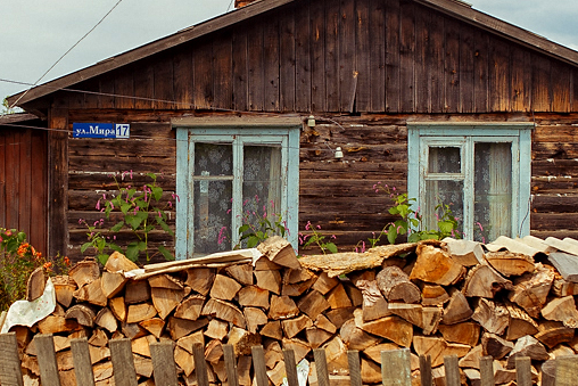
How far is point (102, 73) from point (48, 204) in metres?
2.22

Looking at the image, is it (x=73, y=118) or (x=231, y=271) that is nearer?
(x=231, y=271)

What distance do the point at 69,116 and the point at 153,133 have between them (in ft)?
3.59

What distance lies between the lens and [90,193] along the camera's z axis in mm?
8709

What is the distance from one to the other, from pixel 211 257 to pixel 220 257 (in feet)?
0.19

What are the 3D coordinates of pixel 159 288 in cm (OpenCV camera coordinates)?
(-78, 57, 410)

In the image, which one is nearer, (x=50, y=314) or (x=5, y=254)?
(x=50, y=314)

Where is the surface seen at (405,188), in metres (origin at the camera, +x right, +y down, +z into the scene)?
(1.50, -0.06, 9.36)

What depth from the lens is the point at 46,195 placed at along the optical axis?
10.2 m

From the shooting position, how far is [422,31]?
945 cm

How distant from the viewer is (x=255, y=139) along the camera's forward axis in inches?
358

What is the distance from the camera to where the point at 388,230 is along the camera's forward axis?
8.81 meters

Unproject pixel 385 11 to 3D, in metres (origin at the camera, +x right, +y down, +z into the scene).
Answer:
(1.24, -2.39, 9.44)

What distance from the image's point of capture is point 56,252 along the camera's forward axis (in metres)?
8.66

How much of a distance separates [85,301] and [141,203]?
4675mm

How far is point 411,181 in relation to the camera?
9.37 m

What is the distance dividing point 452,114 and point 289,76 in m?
2.19

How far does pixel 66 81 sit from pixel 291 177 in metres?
3.12

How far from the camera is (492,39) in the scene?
950 centimetres

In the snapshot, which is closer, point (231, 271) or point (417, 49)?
point (231, 271)

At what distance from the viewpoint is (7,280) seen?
6972 millimetres
